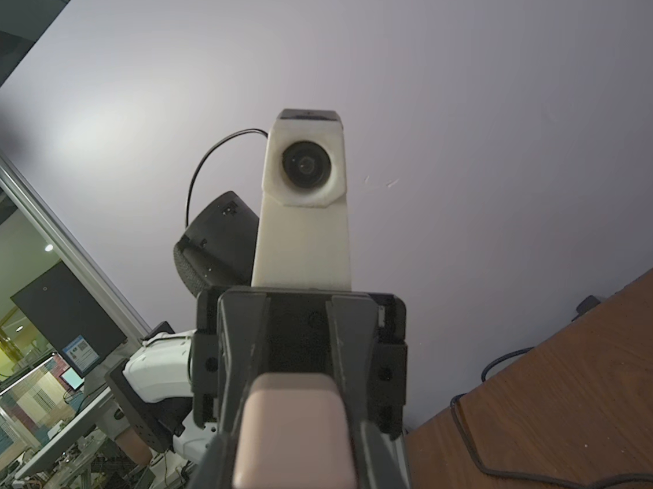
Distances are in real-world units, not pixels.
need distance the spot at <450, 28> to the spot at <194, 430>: Approximately 63.3 cm.
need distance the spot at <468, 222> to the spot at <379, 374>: Approximately 50.8 cm.
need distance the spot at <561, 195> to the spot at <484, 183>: Approximately 11.4 cm.
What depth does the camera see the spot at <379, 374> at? Approximately 19.7 cm.
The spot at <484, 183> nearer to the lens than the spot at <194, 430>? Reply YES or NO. NO.
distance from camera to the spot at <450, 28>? Approximately 59.8 cm.
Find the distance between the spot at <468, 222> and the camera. Approximately 65.5 cm.
